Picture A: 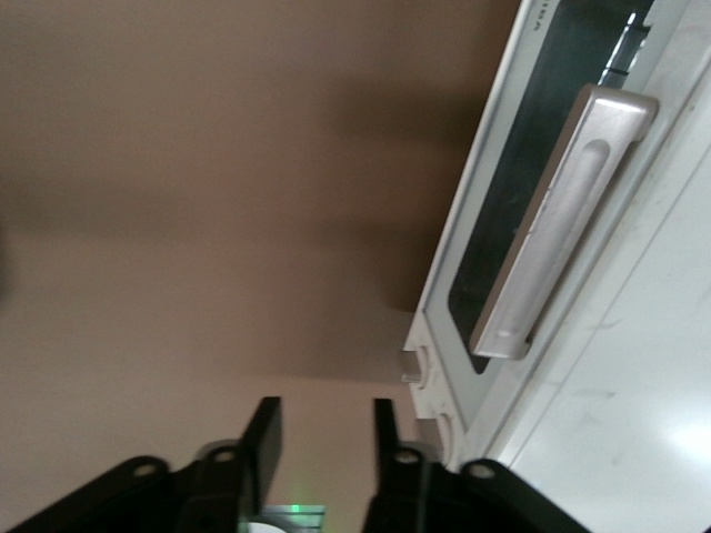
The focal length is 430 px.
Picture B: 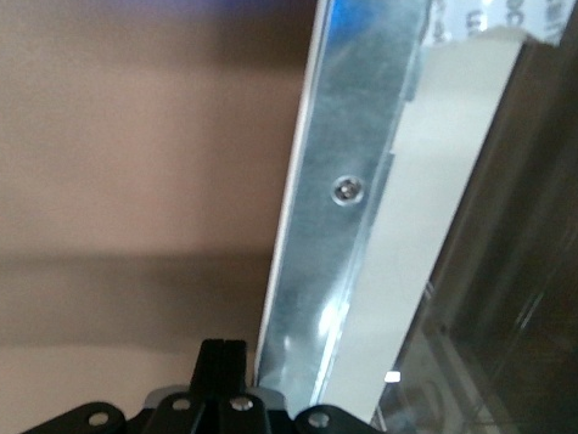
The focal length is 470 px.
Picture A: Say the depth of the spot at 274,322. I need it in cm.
The camera is 43.1 cm from the spot at 274,322.

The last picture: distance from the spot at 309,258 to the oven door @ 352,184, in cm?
2.1 cm or so.

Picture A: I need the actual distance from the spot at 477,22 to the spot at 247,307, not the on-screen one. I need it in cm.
Straight line: 31.1 cm.

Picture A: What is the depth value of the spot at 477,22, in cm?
30.8 cm or so.

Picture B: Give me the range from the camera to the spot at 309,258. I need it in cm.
11.1 cm or so.

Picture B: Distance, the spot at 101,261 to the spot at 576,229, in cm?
They're about 16.7 cm apart.

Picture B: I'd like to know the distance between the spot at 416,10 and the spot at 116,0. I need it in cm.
It comes to 7.1 cm.

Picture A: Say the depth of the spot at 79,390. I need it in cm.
Depth: 44.9 cm.

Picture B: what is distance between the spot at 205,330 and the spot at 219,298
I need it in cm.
They're about 1.7 cm apart.

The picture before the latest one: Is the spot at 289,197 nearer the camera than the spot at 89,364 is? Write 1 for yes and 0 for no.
1

